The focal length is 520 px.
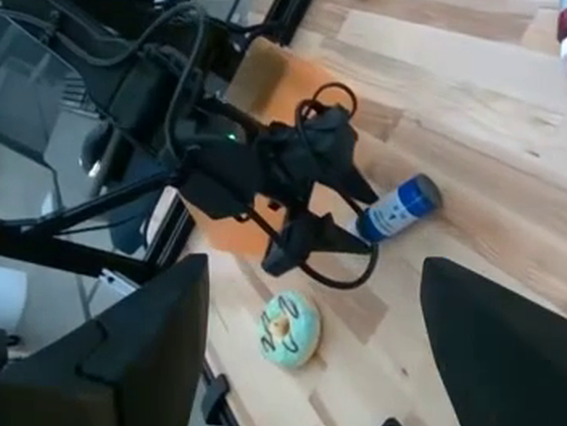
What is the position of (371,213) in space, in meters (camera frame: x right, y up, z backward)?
(0.084, 0.000, -0.507)

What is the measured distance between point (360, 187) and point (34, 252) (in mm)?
478

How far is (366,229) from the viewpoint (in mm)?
513

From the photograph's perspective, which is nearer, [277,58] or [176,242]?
[277,58]

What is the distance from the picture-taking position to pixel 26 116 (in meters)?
1.840

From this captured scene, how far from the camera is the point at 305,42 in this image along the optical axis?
2.434 ft

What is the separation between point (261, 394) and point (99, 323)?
562 millimetres

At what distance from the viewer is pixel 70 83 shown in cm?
142.1

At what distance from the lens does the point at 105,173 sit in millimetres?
1073

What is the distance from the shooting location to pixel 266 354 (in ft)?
1.875

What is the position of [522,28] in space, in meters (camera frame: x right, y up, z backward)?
(0.217, 0.168, -0.472)

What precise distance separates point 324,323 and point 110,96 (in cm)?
31.2

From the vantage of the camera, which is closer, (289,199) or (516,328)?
(516,328)

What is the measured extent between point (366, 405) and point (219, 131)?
28.5 centimetres

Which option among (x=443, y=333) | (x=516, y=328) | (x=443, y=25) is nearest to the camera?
(x=516, y=328)

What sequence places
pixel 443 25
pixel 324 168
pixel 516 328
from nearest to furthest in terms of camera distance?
pixel 516 328
pixel 324 168
pixel 443 25

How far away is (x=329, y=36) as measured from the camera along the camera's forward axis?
2.296ft

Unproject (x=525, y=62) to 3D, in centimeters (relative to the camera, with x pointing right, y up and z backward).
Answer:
(21.3, 13.3, -46.0)

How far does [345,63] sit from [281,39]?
0.524 ft

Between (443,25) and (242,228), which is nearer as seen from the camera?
(443,25)

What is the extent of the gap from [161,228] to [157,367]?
82.4cm

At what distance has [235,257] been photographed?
2.364 feet

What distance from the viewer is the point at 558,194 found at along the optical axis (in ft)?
1.340
